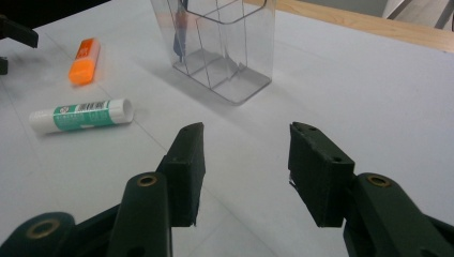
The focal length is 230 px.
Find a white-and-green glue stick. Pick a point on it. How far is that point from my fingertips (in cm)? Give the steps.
Where the fingertips would meet: at (245, 141), depth ≈ 11.2 cm
White-and-green glue stick: at (80, 117), depth ≈ 22.8 cm
Ahead = object depth - fingertip depth = 22.8 - 11.2 = 11.6 cm
Right of the fingertips ≈ -15.3 cm
Down from the fingertips ≈ -1.7 cm
Total distance = √(ahead² + right² + down²) = √(11.6² + (-15.3)² + (-1.7)²) = 19.3 cm
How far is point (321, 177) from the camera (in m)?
0.075
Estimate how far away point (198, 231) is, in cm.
16.0
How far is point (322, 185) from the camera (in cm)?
7.5
